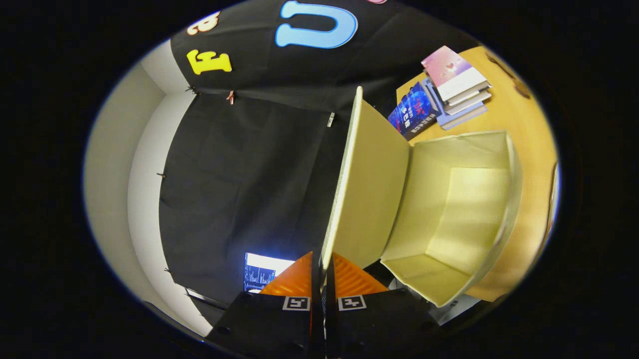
Is it more than 40 centimetres from the camera to the lit screen at (262, 271)? yes
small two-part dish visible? no
